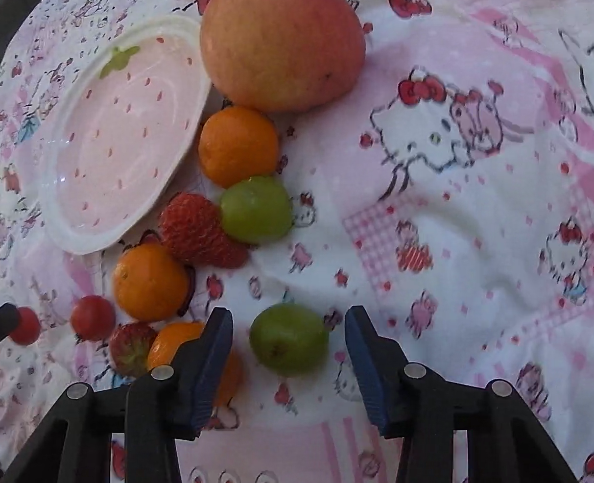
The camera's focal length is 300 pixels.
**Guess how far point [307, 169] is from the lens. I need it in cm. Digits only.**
13.9

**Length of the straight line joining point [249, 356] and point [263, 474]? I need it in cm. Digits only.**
6.1

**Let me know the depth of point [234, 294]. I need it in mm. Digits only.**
144

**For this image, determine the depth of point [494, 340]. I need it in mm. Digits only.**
98

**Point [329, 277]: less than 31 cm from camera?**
yes

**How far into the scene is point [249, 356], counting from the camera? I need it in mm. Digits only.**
135

